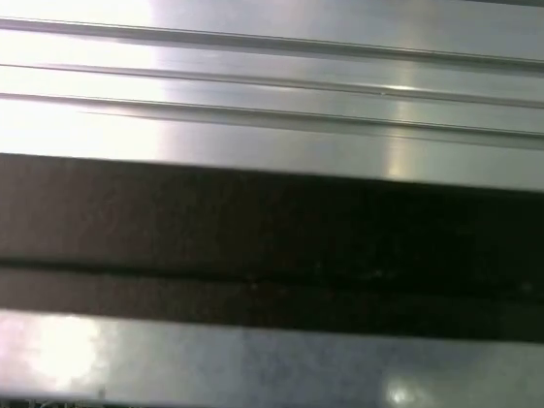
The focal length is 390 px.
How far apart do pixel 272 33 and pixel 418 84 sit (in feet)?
0.265

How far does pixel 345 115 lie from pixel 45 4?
0.544 ft

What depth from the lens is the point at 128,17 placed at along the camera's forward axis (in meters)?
0.197

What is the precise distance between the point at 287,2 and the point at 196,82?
0.064 m

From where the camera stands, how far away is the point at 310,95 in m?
0.201

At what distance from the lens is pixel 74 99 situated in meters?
0.197

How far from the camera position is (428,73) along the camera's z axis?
205 mm

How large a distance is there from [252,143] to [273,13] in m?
0.070

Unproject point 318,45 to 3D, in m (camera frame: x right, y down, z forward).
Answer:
(0.024, -0.083, 0.201)

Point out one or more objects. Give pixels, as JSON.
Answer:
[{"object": "case wall", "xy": [258, 235]}]

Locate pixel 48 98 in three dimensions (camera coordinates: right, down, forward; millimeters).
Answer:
(-117, -55, 196)

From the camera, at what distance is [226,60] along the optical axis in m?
0.199

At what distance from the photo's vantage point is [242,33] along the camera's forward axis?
0.654ft

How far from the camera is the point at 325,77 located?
0.202 m

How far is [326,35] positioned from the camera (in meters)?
0.202
